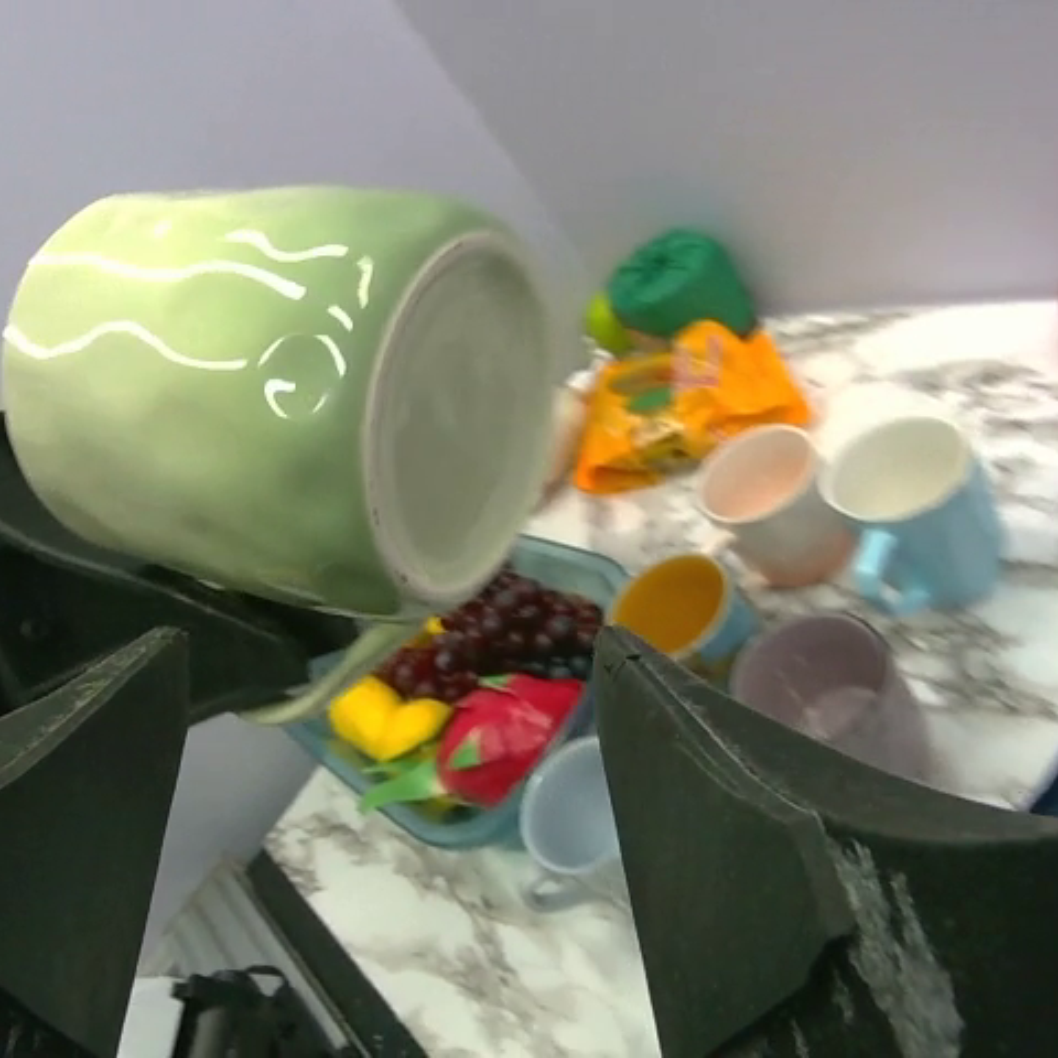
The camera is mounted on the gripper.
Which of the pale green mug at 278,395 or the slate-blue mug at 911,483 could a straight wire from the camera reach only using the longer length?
the slate-blue mug
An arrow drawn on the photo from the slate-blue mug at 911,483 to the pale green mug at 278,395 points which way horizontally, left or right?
left
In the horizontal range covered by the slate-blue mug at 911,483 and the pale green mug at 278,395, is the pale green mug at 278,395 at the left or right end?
left
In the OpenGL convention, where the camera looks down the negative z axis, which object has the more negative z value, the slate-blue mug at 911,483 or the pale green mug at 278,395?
the slate-blue mug
